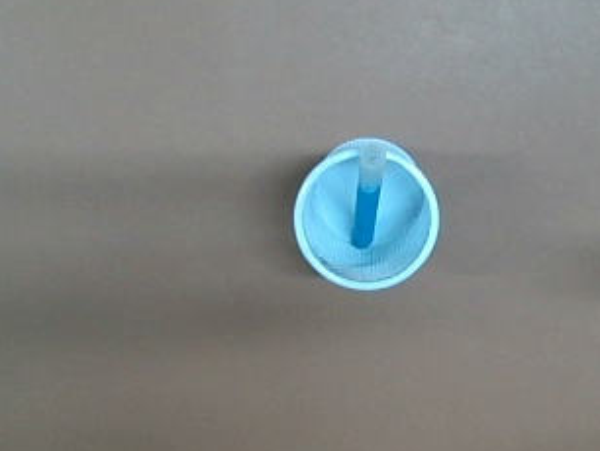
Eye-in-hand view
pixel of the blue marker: column 361, row 204
